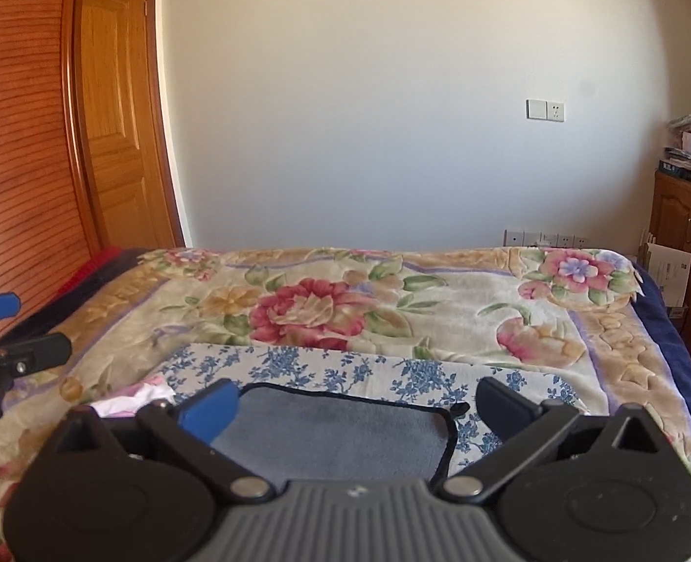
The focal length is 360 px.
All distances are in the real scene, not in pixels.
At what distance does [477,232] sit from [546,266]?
2.770 feet

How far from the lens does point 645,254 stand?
115.7 centimetres

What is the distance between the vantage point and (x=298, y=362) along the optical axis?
56.8cm

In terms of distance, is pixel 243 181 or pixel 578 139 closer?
pixel 578 139

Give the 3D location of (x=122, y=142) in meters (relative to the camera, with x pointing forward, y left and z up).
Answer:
(1.503, 1.142, 0.716)

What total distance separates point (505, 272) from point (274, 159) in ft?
4.347

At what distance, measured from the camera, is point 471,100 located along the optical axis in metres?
1.356

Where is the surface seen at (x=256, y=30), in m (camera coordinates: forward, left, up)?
(1.441, 0.447, 1.237)

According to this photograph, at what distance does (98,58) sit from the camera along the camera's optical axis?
1.217 metres

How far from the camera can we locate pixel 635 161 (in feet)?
3.909

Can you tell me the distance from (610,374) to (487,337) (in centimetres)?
23.4

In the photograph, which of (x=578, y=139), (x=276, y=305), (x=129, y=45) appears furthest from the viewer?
(x=129, y=45)

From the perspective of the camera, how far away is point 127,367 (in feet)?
1.991

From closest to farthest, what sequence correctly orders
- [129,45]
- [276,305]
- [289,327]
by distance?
[289,327]
[276,305]
[129,45]

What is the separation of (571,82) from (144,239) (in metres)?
2.220

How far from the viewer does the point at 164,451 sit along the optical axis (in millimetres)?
69

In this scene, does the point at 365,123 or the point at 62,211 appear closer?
the point at 62,211

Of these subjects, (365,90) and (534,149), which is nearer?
(534,149)

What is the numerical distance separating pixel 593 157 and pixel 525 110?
1.238 feet

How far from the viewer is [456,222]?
63.44 inches

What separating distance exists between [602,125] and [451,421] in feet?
5.038

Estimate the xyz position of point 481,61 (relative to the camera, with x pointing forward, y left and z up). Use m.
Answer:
(1.262, -0.566, 0.942)

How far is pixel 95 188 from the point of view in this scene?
891 millimetres
